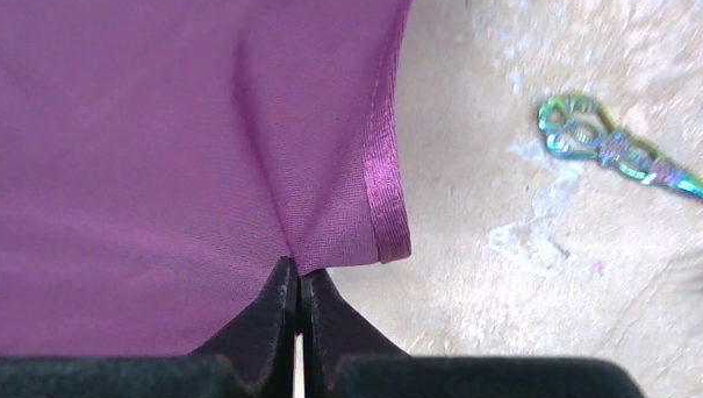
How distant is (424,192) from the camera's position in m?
0.218

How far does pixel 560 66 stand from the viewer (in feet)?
0.690

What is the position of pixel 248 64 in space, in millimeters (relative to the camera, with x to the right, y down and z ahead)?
(-44, -56, 209)

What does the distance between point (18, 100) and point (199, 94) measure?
0.274 ft

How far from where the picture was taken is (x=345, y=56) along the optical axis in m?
0.208

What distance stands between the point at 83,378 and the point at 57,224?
0.712 ft

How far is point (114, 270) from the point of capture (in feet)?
0.716

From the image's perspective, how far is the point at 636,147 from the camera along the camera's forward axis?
0.702 ft

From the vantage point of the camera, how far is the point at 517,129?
21.4cm

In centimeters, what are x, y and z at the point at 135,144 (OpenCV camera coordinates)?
(-9.5, -2.4, 21.3)

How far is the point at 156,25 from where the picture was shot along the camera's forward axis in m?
0.207

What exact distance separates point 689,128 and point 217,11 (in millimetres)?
196

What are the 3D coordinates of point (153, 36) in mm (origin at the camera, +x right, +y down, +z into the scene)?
(-84, -68, 208)

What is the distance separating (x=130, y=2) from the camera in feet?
0.675

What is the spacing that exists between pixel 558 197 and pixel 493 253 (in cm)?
3.5

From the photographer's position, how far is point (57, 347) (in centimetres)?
22.2

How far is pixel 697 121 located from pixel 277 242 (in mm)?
175

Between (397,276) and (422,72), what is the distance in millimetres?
87
